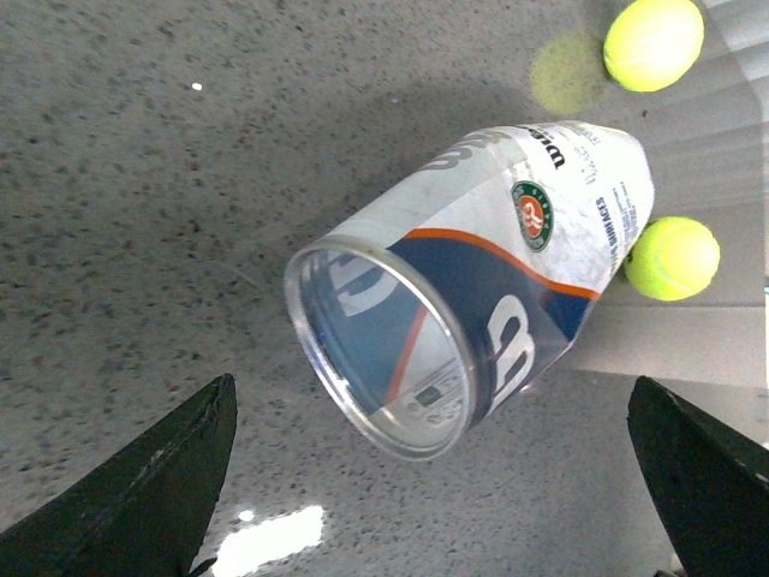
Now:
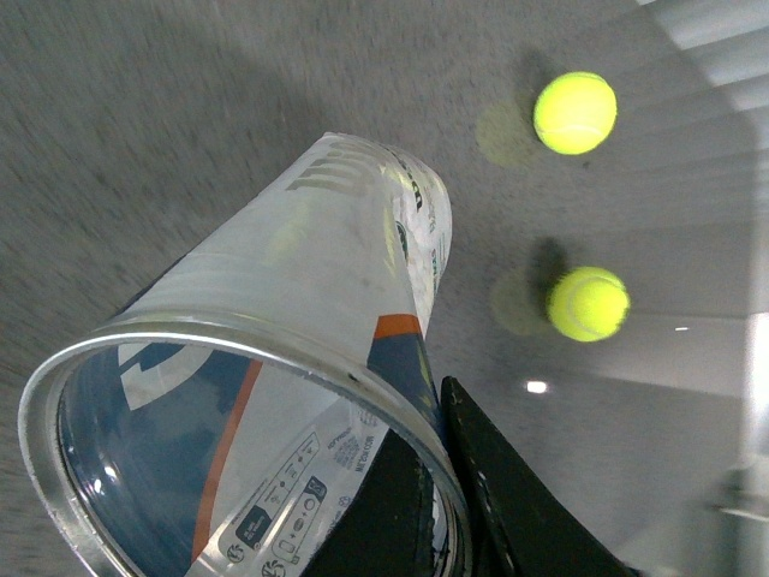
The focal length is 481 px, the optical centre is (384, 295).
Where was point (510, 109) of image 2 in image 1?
[582, 38]
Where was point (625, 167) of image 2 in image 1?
[669, 123]
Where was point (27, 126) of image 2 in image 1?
out of view
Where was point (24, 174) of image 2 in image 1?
out of view
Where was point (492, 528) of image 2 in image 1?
on the gripper
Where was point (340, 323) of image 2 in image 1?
moved
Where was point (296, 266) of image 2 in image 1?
moved
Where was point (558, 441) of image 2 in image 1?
hidden
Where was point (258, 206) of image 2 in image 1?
moved
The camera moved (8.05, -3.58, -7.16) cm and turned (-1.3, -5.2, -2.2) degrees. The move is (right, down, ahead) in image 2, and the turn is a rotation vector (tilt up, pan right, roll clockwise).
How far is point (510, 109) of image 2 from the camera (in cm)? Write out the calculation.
In image 1: (582, 38)
Lens distortion: small
With the camera's turn undone = (582, 38) rotated by (1.3, 5.2, 2.2) degrees = (649, 21)
Parallax in x = 649 - 510 = 139 px
Pixels from centre = 649 - 384 = 265 px
Depth = (focal length × move right - pixels from centre × move ahead) / parallax = (481 × 8.05 - 265 × (-7.16)) / 139 = (3872.05 - (-1897.4)) / 139 = 5769.45 / 139 = 41.5 cm
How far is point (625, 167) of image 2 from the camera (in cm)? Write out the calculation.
In image 1: (669, 123)
Lens distortion: small
With the camera's turn undone = (669, 123) rotated by (1.3, 5.2, 2.2) degrees = (742, 112)
Parallax in x = 742 - 625 = 117 px
Pixels from centre = 742 - 384 = 358 px
Depth = (focal length × move right - pixels from centre × move ahead) / parallax = (481 × 8.05 - 358 × (-7.16)) / 117 = (3872.05 - (-2563.28)) / 117 = 6435.33 / 117 = 55.0 cm
